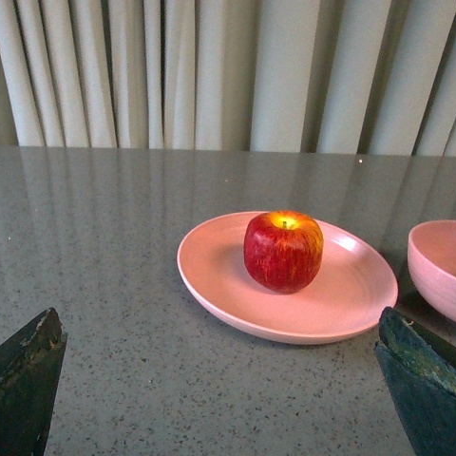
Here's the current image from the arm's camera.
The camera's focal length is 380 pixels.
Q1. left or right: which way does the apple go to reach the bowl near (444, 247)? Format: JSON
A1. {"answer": "right"}

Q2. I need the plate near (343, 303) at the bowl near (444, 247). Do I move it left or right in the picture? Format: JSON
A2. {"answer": "right"}

